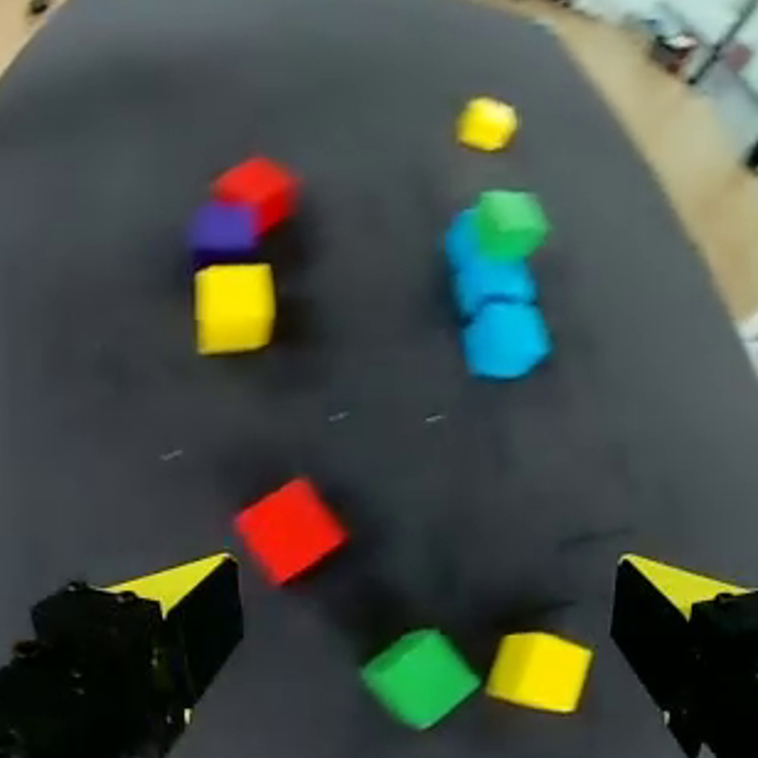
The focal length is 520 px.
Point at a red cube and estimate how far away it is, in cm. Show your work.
Position in the image: (291, 532)
Edge pixels: (268, 497), (314, 565)
Size in pixels = √((314 − 268)² + (565 − 497)²) = 82 px
Actual size ≈ 3.1 cm
Depth = focal length × actual size ÷ size in pixels = 520 × 3.1 ÷ 82 = 19.7 cm
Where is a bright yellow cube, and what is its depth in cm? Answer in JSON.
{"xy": [488, 121], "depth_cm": 39.2}
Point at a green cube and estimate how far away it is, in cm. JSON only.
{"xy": [417, 680], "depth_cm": 17.4}
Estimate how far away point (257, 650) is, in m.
0.183
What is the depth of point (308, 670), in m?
0.187
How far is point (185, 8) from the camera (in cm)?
38.0
